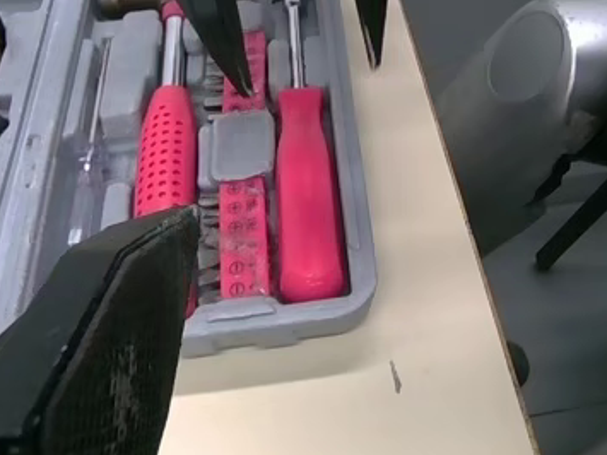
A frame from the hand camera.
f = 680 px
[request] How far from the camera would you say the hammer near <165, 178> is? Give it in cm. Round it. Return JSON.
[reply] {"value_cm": 24}
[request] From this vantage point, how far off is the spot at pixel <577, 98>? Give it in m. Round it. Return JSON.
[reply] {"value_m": 0.34}
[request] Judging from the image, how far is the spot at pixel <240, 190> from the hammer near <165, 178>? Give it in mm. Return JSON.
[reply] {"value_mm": 27}
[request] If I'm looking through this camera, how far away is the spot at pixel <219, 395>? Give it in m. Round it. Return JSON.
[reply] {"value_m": 0.21}
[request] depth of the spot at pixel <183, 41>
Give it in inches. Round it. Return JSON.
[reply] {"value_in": 11}
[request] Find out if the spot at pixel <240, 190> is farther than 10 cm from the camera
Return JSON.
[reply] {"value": true}
